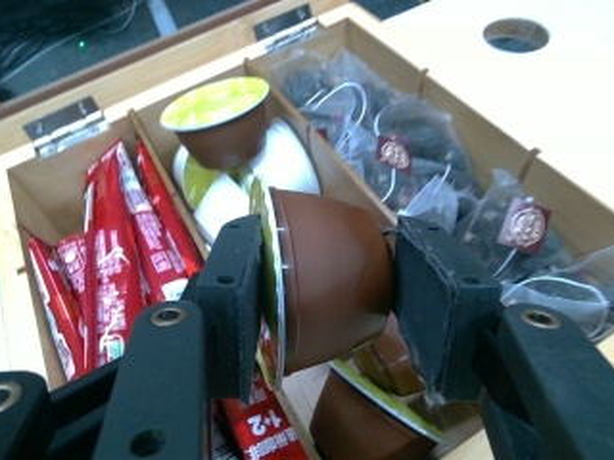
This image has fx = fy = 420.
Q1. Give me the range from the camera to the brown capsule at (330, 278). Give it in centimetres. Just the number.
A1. 9.1

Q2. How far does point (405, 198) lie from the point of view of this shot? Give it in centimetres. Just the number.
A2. 19.3

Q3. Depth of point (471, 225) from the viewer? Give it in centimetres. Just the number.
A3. 18.8

